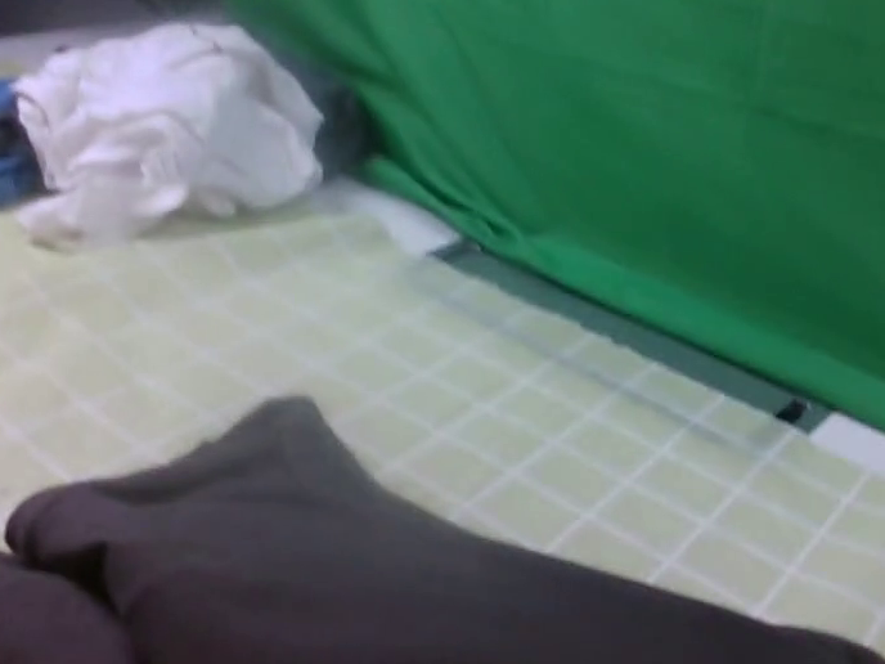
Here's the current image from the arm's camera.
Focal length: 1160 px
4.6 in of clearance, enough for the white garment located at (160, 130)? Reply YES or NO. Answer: NO
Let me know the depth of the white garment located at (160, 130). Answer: 30.3 in
